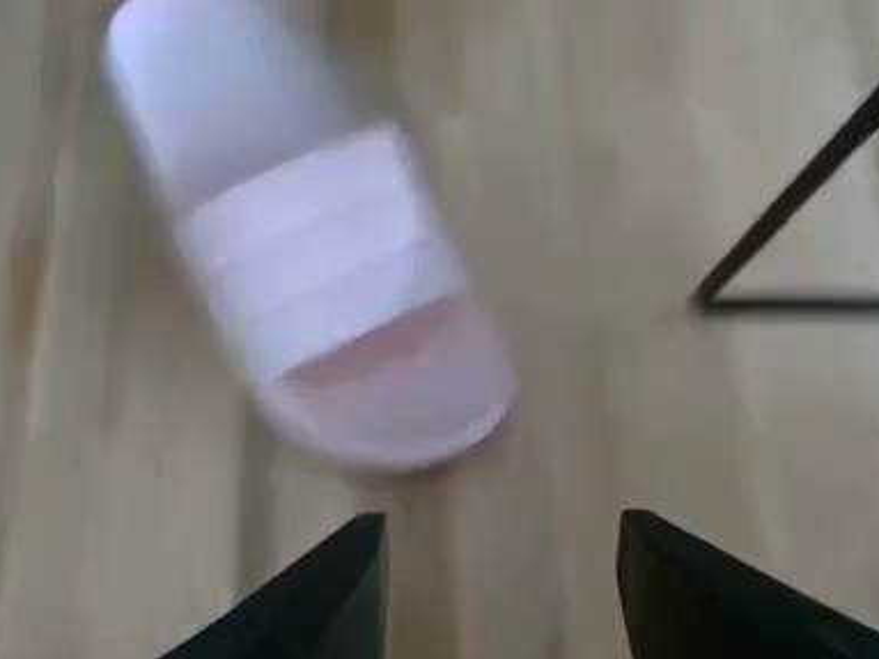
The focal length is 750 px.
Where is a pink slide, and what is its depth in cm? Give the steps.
Position in the image: (315, 249)
Edge pixels: (193, 276), (414, 169)
Apparent size = sqrt((414 - 193)**2 + (276 - 169)**2) = 246 px
Actual size ~ 9.4 cm
Distance from the camera = focal length * actual size / apparent size = 750 * 9.4 / 246 = 28.7 cm
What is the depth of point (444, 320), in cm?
30.7
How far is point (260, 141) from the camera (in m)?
0.32
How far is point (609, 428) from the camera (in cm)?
32.5
